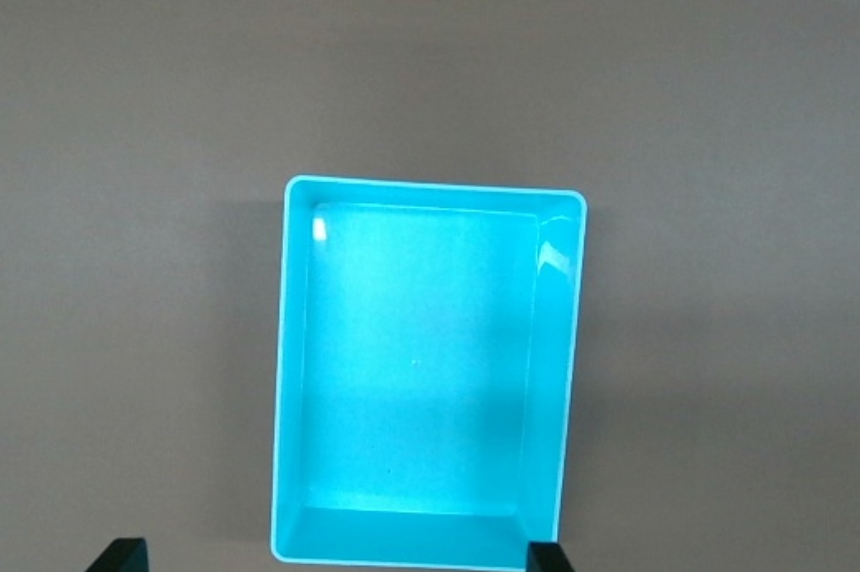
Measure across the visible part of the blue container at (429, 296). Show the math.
Physical size ≈ 24.8 cm
Edges: (278, 367), (569, 383)
Size in pixels = sqrt((569 - 278)^2 + (383 - 367)^2) = 291 px
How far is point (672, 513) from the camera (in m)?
0.648
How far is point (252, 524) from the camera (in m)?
0.640
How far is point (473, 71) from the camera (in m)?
0.601
